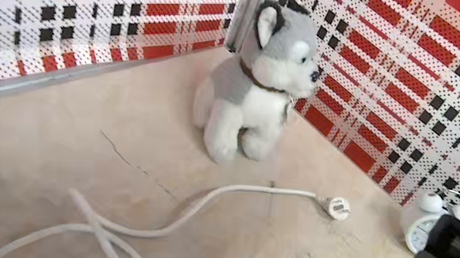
For the husky plush to get to the small white clock, it must be dragged across the image to the right.
The small white clock is the target; the vertical direction the husky plush needs to travel in the image is down.
